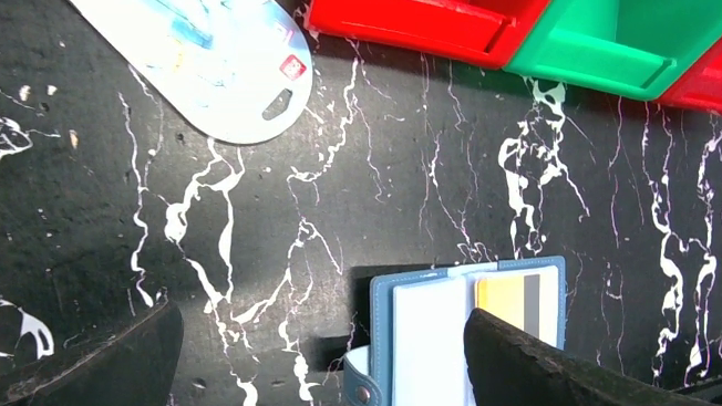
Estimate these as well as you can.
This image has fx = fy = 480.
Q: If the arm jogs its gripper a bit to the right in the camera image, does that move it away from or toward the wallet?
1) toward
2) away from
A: 1
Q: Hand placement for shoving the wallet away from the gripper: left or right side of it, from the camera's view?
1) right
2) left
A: 2
